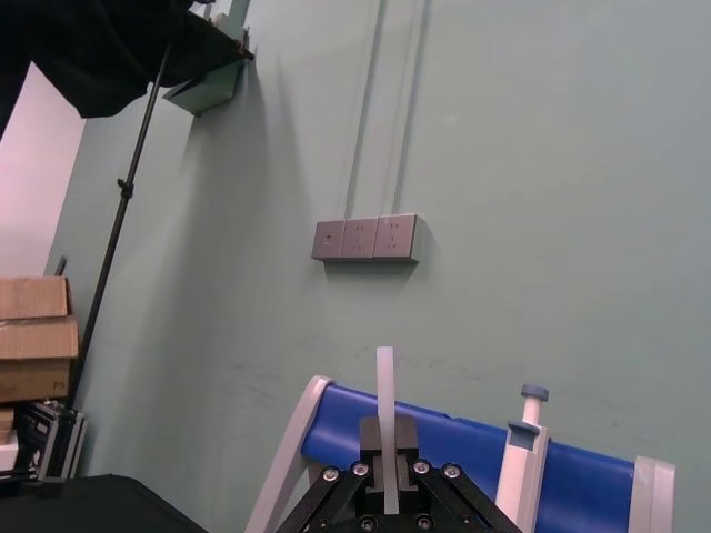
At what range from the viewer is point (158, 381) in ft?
4.417

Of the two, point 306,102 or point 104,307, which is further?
point 104,307

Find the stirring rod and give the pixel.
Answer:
[386, 383]

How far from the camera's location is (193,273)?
1360mm

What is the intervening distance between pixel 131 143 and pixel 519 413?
2.002 m

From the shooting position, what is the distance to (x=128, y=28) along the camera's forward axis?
1168mm

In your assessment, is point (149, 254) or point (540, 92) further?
point (149, 254)

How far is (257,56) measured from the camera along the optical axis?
4.695 ft

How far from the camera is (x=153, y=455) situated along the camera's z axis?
1269 mm

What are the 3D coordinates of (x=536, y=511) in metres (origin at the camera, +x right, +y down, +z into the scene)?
(0.110, 0.149, 0.271)

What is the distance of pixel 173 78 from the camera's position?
132.5 cm

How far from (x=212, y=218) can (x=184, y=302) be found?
0.276 m

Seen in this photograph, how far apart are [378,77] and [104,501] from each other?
101.5 cm

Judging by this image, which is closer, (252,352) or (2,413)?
(252,352)

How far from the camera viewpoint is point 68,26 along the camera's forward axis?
111.5 centimetres

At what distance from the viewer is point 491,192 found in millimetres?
799

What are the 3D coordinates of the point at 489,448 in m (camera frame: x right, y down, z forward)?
(0.093, 0.126, 0.314)

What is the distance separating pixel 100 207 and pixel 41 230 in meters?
0.569
